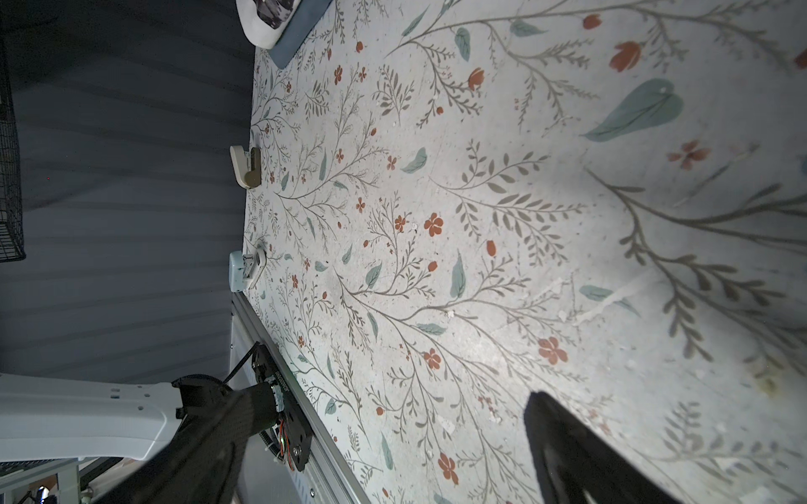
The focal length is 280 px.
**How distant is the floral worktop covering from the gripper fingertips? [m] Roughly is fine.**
The floral worktop covering is located 0.13 m from the end effector's fingertips.

